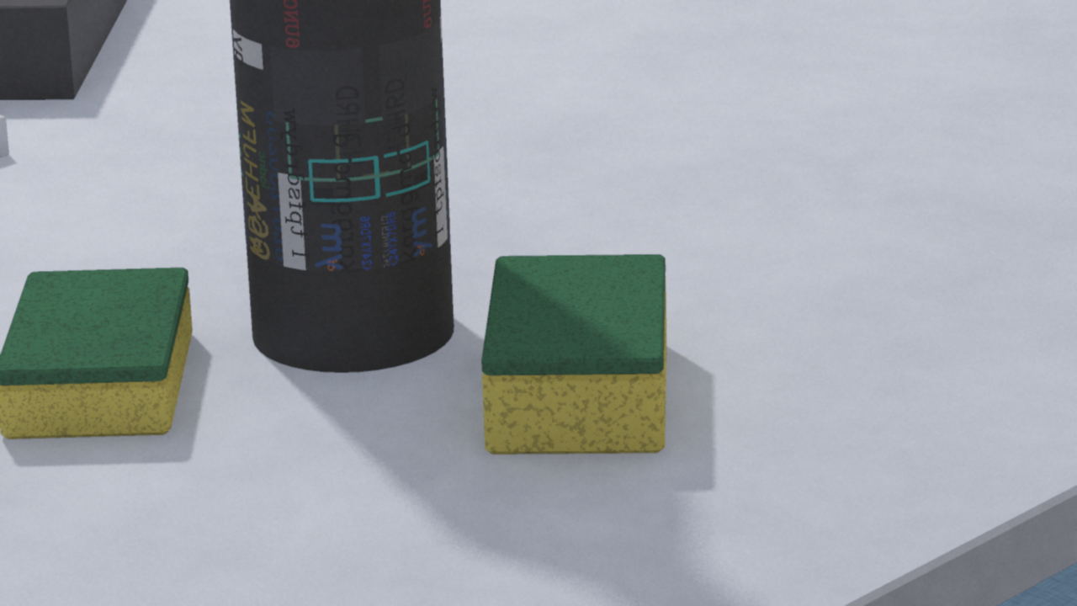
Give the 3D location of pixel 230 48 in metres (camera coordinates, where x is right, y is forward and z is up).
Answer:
(-0.144, 1.602, 0.119)

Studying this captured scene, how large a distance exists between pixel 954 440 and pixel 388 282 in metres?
0.214

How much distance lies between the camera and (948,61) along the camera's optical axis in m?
1.556

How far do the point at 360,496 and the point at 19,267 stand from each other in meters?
0.258

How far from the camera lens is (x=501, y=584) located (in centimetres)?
109.9

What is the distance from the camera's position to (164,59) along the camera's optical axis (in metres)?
1.590

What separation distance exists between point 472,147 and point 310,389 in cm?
25.3

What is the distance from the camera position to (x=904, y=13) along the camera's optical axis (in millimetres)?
1621

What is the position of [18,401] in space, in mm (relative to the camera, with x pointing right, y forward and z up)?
(-182, 1204, -35)

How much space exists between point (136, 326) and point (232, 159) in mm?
243

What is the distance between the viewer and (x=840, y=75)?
1542mm

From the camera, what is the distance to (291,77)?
3.984 feet

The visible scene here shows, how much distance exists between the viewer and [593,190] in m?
1.419

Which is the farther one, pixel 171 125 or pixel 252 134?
pixel 171 125

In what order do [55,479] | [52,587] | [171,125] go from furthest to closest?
[171,125] > [55,479] > [52,587]

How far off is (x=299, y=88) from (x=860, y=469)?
0.239 metres

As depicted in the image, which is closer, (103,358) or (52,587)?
(52,587)

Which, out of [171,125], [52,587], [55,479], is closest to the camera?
[52,587]

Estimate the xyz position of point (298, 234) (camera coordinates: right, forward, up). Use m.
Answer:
(-0.087, 1.238, 0.025)

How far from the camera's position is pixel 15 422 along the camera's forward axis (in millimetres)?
1207

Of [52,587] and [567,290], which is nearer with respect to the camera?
[52,587]

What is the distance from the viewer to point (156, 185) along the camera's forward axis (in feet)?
4.722

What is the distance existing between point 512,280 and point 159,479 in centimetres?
15.1
